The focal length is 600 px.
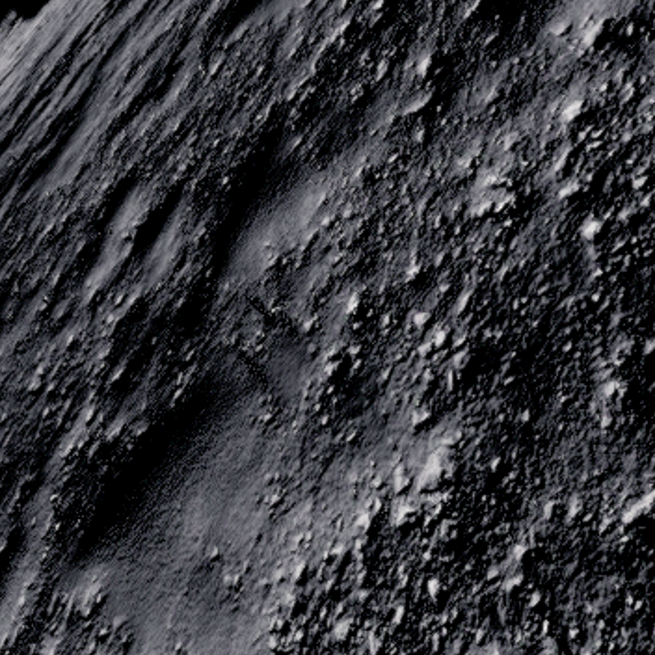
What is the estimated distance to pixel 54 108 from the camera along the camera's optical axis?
30.0 ft

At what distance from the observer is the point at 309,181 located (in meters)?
3.31

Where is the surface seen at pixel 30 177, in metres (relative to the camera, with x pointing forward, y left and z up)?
(8.16, 3.76, 1.99)

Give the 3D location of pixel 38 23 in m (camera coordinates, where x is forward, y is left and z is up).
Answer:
(18.01, 8.44, 9.08)

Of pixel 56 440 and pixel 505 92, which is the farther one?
pixel 56 440

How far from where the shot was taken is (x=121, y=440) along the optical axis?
12.3ft

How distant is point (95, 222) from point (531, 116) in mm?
4395

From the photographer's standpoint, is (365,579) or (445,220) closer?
(365,579)

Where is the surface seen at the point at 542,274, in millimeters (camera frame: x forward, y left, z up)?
(1984, -753, 186)

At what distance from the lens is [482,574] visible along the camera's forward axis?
1820 mm

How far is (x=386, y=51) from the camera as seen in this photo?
3.24m

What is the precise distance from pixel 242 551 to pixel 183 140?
3407 mm

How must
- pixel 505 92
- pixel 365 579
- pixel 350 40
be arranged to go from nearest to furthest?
pixel 365 579 < pixel 505 92 < pixel 350 40

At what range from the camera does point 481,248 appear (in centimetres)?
223

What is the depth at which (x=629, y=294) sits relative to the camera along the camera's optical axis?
172 cm

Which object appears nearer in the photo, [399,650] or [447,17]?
[399,650]

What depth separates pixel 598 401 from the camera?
1.71 meters

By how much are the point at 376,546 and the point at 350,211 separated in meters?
1.54

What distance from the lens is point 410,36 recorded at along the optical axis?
3109mm

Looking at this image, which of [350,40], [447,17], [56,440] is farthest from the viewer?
[56,440]

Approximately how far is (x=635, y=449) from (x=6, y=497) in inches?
171

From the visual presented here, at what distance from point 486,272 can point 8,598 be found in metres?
3.49

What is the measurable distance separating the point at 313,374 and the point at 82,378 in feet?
7.89
